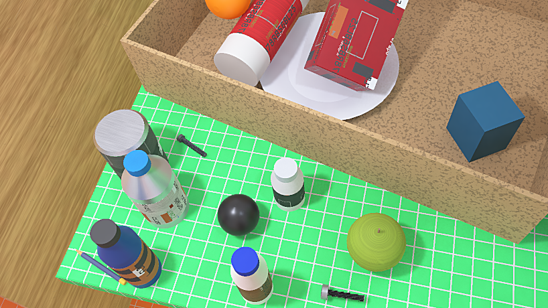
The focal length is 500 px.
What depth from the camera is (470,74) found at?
78.9cm

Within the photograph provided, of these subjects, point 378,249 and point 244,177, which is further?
point 244,177

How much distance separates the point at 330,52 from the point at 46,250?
76.4 centimetres

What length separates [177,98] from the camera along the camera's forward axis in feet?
2.607

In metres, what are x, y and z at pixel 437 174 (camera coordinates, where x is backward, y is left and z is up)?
(-0.610, -0.197, -0.025)

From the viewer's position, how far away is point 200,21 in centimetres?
89.2

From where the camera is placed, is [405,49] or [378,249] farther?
[405,49]

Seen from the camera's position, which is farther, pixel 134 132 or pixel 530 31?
pixel 530 31

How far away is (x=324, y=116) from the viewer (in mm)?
633

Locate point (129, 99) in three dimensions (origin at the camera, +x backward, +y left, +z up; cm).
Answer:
(-133.1, 38.0, 14.4)

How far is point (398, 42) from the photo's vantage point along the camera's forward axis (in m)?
0.834

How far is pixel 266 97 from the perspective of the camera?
2.161ft

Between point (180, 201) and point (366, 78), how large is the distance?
31.2 centimetres

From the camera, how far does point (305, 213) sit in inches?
27.51

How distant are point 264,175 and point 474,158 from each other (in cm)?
29.8

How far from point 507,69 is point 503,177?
0.634 ft

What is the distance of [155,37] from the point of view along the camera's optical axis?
2.594ft
